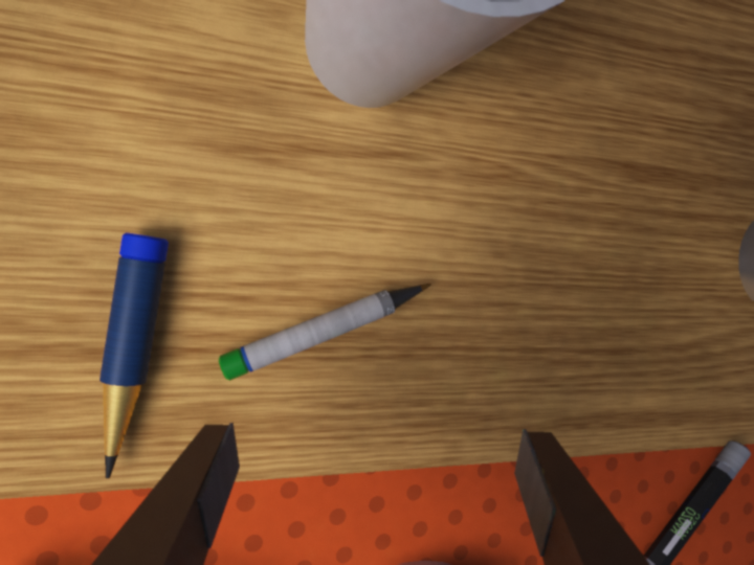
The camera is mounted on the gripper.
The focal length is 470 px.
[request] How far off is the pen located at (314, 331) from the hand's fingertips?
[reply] approx. 6.3 cm
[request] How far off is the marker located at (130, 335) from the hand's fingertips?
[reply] approx. 9.3 cm
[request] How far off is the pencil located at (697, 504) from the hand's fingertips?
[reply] approx. 21.3 cm
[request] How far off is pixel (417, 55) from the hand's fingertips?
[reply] approx. 10.8 cm
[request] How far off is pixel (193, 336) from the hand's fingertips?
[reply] approx. 8.9 cm
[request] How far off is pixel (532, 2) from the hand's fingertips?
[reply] approx. 11.5 cm
